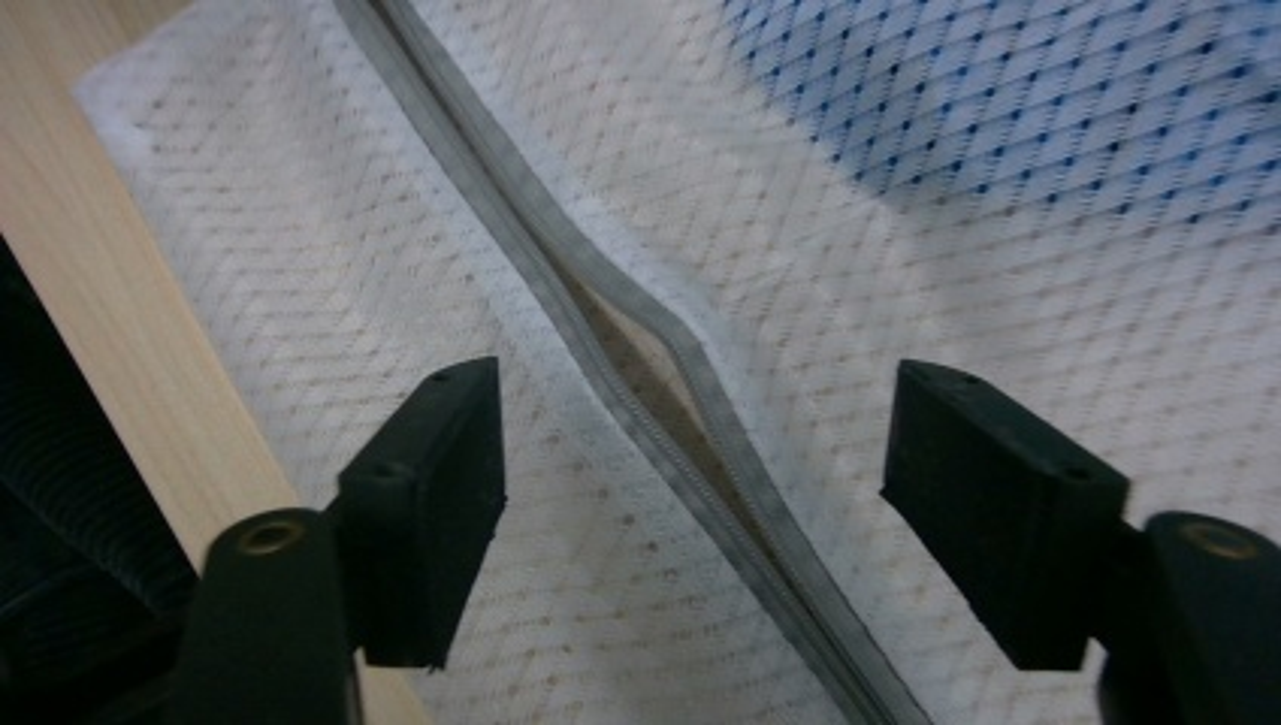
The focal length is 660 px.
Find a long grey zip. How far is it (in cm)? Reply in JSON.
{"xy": [518, 209], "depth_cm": 15.2}
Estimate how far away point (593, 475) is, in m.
0.14
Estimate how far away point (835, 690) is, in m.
0.13
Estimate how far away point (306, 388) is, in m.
0.15
